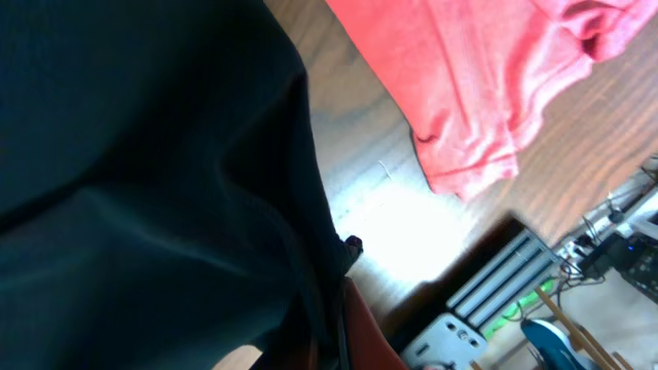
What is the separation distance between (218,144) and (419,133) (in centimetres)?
15.4

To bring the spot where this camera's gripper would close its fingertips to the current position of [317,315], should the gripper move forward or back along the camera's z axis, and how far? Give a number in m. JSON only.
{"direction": "back", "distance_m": 0.021}

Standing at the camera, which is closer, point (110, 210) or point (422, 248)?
point (110, 210)

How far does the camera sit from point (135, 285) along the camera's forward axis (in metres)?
0.211

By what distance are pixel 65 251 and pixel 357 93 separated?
220mm

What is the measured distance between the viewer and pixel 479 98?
0.260 meters

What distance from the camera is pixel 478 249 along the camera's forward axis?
12.44 inches

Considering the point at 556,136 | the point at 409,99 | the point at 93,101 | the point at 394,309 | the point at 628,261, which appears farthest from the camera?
the point at 628,261

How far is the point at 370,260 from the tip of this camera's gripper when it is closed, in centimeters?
21.7

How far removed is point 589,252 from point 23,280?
176.0 centimetres

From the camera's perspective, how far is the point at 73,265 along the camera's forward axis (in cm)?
20.6

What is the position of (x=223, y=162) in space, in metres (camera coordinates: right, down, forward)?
(-0.061, -0.012, 0.199)

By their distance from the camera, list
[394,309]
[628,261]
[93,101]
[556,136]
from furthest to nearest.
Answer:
[628,261] → [394,309] → [556,136] → [93,101]

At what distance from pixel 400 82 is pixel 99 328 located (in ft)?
0.883

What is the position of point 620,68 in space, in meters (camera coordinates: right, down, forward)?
(0.243, -0.095, 0.273)

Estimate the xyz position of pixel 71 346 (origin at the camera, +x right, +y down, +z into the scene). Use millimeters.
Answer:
(-169, 108, 219)

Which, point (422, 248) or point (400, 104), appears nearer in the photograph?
point (400, 104)

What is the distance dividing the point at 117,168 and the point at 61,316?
10.4cm

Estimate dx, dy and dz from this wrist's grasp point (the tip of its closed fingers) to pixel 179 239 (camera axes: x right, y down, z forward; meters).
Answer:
(-0.088, -0.001, 0.106)

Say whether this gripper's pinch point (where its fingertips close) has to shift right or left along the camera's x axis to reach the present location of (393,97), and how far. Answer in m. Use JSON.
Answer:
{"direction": "right", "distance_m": 0.052}

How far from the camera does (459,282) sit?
31.6cm

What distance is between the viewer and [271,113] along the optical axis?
0.202 metres

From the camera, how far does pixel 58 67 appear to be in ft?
0.626

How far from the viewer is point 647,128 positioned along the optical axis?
0.967 ft

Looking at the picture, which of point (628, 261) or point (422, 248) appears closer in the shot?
point (422, 248)

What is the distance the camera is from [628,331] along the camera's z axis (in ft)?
5.131

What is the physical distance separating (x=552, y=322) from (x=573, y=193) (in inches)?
53.85
